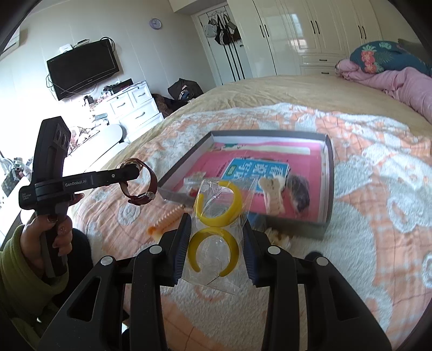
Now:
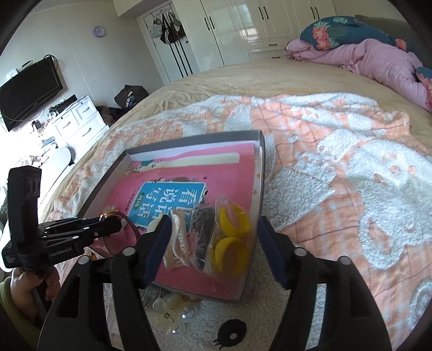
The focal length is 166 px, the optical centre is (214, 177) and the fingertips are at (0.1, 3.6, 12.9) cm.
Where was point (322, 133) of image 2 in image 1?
[365, 144]
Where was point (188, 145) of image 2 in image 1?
[270, 136]
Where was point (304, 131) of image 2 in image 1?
[353, 141]
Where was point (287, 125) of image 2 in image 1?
[342, 135]
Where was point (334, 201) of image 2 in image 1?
[371, 185]
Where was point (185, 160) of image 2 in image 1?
[268, 147]
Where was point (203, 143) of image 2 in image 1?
[283, 137]
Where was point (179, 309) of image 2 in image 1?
[283, 238]
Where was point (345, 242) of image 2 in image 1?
[378, 208]
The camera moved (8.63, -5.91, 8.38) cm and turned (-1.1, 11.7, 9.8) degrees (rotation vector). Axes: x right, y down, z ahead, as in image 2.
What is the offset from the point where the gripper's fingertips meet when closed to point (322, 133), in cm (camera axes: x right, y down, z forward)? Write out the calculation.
Same point in image 1: (365, 144)
Lens distortion: too large to triangulate
Depth by eye: about 22.7 cm
Right of the camera: about 17.9 cm
Down from the camera: about -7.3 cm
From the fingertips = (right, down, depth) - fingertips = (17.9, -7.3, 22.7) - (0.1, 3.6, 12.9) = (17.8, -10.9, 9.8) cm
If I closed now, would that point be between the fingertips? no
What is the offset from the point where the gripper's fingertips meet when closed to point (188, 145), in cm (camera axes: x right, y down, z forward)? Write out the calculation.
Same point in image 1: (270, 136)
Lens distortion: too large to triangulate
Depth by eye: about 29.5 cm
Right of the camera: about -4.8 cm
Down from the camera: about -5.9 cm
From the fingertips = (right, down, depth) - fingertips = (-4.8, -5.9, 29.5) - (0.1, 3.6, 12.9) = (-4.9, -9.5, 16.6) cm
If I closed now, would that point be between the fingertips? no
